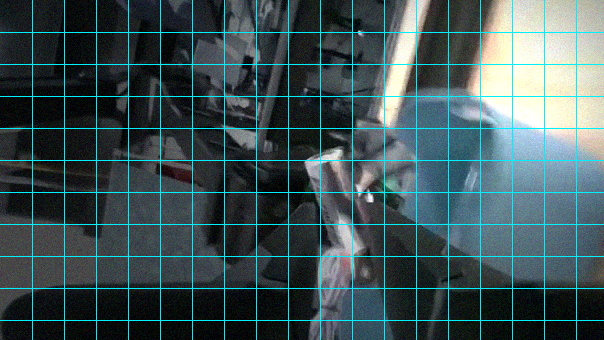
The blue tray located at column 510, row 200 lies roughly 5.4 centimetres from the fingertips.
